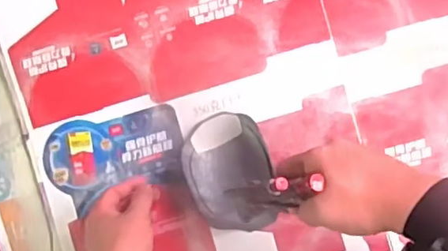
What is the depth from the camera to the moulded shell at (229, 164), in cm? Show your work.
Edges: (229, 112), (229, 231)
Real span parallel to the image plane: about 13.8 cm
Span in pixels = 231 - 112 = 119 px
Focal length: about 580 px
Depth = focal length * real span / span in pixels = 580 * 13.8 / 119 = 67.3 cm
